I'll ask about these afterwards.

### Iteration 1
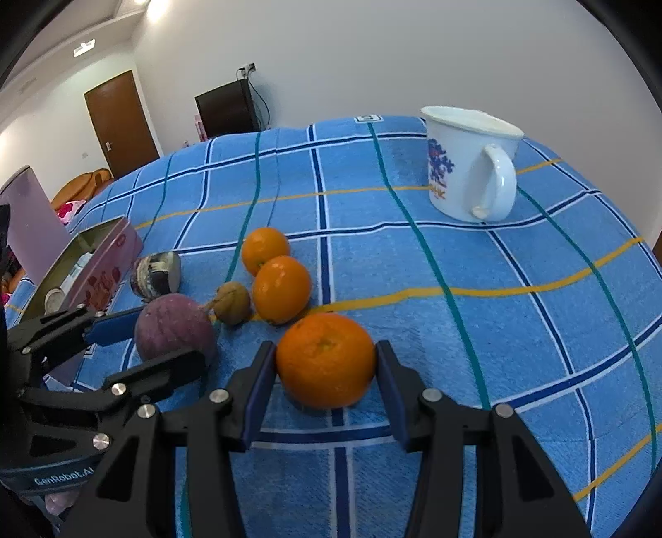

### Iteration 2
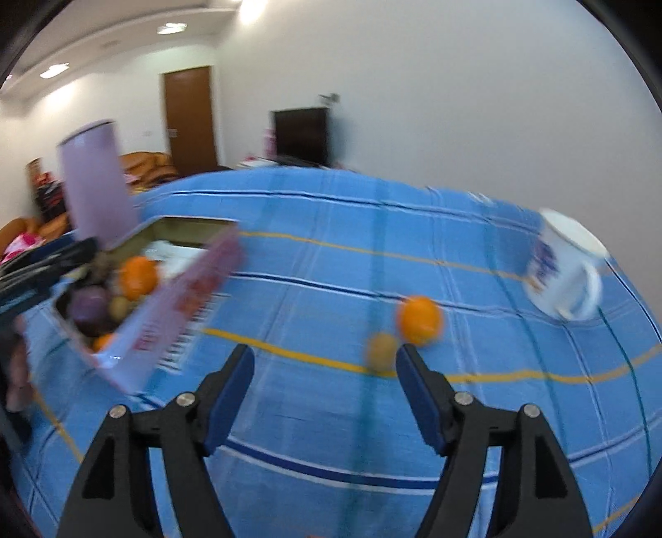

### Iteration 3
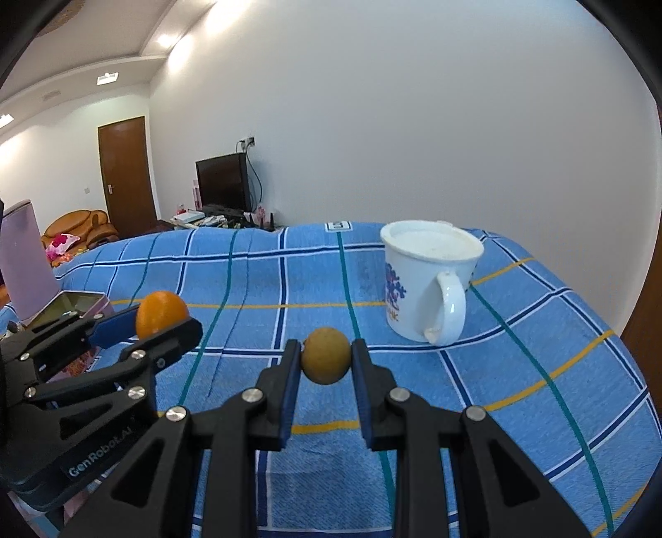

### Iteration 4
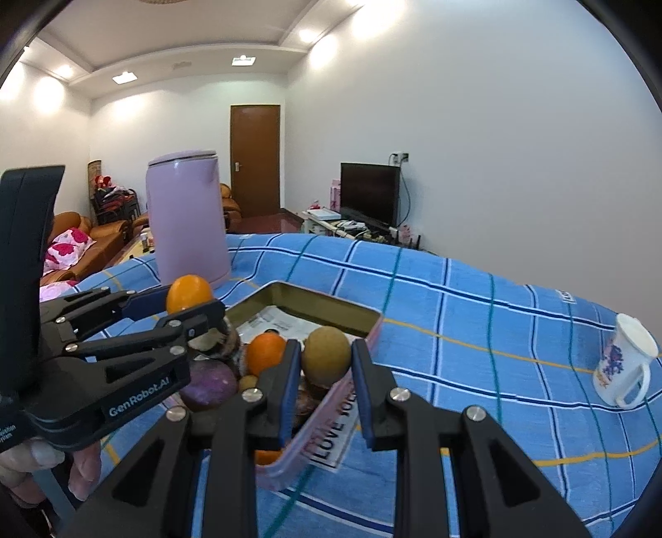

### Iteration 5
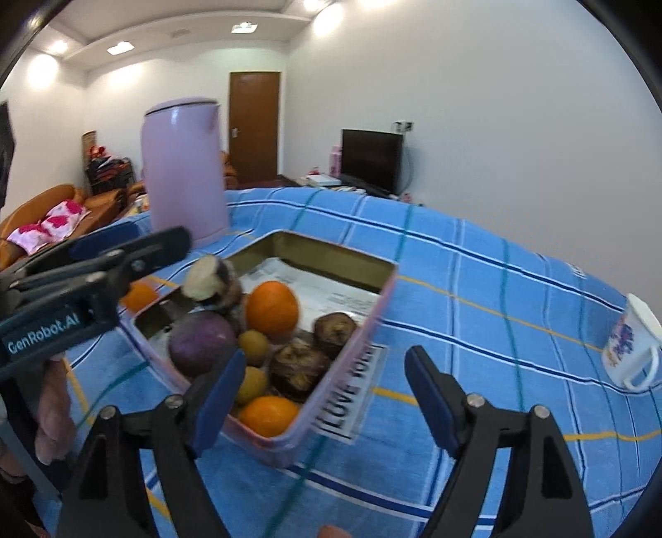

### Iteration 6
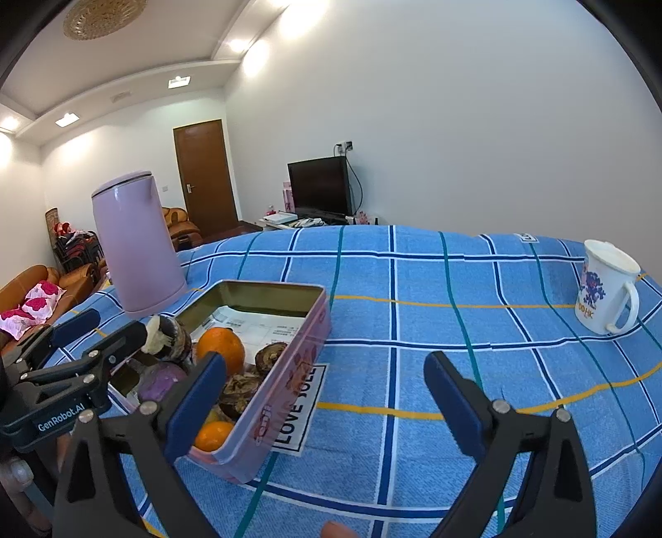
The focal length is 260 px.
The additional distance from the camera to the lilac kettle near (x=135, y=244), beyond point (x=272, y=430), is 15cm.
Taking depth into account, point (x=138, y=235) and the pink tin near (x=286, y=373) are 32cm apart.
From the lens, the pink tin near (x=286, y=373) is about 18cm away.
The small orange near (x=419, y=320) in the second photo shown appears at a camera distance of 17cm.
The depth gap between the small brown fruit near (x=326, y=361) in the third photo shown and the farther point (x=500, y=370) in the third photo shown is 7cm.
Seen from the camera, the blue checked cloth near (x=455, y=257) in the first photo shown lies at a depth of 17cm.
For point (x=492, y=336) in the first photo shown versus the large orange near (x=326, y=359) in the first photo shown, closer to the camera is the large orange near (x=326, y=359) in the first photo shown.
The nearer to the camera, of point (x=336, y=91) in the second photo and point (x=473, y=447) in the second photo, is point (x=473, y=447) in the second photo.
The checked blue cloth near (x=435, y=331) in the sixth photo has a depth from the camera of 25cm.
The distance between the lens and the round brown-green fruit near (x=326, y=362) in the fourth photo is 11cm.
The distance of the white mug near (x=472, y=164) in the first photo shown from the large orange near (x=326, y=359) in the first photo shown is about 19cm.
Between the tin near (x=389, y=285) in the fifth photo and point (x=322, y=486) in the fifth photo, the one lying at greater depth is the tin near (x=389, y=285) in the fifth photo.
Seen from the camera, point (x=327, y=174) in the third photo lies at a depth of 135cm.
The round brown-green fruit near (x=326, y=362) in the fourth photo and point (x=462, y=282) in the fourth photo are 31cm apart.
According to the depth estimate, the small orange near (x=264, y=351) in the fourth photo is 22cm from the camera.
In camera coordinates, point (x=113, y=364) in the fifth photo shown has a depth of 15cm.
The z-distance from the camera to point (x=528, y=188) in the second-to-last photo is 89cm.
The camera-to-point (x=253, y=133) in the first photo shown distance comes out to 31cm.
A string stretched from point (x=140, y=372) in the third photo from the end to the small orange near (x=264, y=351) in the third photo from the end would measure 14cm.
